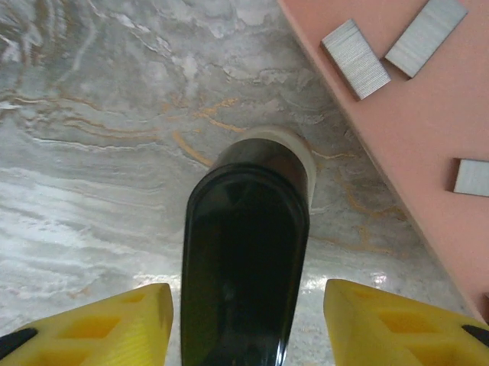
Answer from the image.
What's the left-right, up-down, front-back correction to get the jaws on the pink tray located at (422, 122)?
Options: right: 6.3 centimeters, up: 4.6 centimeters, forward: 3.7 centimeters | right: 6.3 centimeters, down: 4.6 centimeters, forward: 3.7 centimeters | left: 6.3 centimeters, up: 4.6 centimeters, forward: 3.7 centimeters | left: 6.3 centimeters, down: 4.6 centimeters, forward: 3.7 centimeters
right: 6.3 centimeters, up: 4.6 centimeters, forward: 3.7 centimeters
